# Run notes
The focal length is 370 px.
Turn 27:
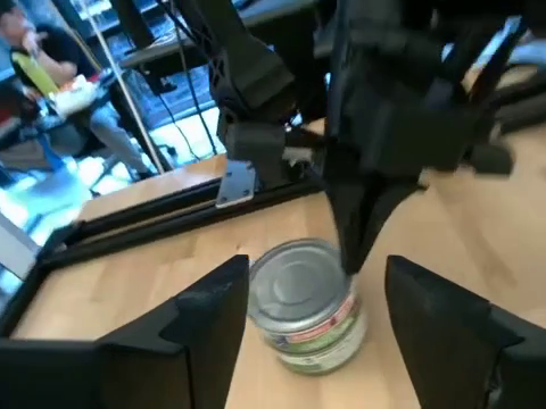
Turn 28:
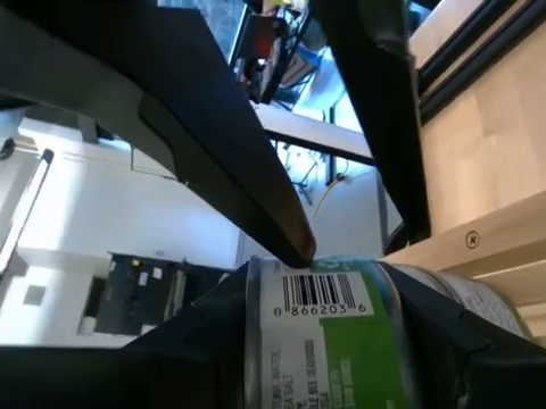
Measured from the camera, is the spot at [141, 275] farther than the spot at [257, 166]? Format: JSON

{"value": true}

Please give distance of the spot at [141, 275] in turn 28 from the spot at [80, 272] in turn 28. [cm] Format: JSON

{"value_cm": 107.6}

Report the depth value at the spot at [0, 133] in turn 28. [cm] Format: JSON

{"value_cm": 335.6}

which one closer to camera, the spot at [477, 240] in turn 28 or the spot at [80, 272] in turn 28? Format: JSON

{"value": "spot at [477, 240] in turn 28"}

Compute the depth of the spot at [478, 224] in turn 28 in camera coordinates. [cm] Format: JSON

{"value_cm": 17.5}

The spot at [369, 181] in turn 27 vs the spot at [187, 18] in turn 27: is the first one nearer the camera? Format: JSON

{"value": true}

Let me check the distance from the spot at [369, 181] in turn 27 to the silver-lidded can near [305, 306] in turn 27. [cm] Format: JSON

{"value_cm": 9.5}

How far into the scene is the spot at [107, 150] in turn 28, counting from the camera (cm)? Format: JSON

{"value_cm": 384.4}

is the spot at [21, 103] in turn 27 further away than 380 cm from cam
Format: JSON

{"value": false}

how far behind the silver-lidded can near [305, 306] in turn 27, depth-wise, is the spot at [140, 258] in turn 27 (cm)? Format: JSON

{"value_cm": 22.7}

